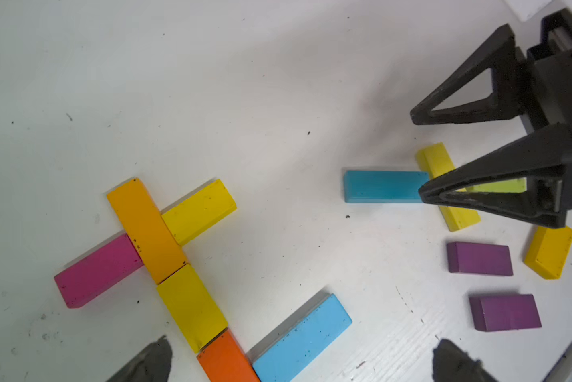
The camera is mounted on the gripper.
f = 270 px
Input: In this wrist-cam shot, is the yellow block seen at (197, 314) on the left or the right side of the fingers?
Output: left
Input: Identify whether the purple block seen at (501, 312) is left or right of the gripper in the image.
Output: right
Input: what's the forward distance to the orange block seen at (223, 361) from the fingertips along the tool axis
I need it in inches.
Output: 3.0 in
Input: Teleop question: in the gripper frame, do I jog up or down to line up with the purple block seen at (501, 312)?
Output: down
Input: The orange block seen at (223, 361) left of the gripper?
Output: yes
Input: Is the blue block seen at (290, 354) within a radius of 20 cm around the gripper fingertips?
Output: yes
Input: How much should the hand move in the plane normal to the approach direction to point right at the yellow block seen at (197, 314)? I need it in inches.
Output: left 3.4 in / down 3.6 in
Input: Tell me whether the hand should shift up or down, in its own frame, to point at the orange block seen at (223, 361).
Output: down
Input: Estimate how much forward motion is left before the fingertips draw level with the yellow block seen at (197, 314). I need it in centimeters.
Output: 9.7 cm
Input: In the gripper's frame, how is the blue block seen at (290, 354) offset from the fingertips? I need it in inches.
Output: left 0.3 in / down 4.7 in / forward 3.3 in
